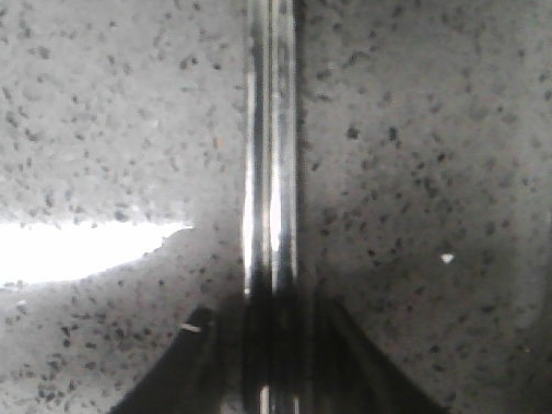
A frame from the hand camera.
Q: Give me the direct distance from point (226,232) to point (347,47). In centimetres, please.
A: around 4.8 cm
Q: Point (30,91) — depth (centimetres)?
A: around 11.5 cm
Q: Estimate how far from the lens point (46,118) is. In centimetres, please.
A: around 11.6 cm
